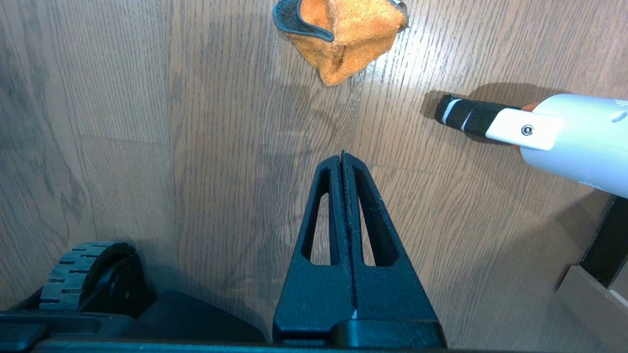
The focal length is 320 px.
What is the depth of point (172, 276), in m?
0.520
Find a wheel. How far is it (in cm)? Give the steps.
Pixel: (81, 267)
Endpoints: (64, 255), (95, 287)
Size in pixels = √((95 - 64)² + (287 - 255)²) = 45 px
True size ≈ 6.0 cm
Depth = focal length × true size / size in pixels = 320 × 6.0 / 45 = 42.7 cm
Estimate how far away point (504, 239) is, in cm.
48.0
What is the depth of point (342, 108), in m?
0.414
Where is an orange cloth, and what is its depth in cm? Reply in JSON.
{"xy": [363, 22], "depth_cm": 31.5}
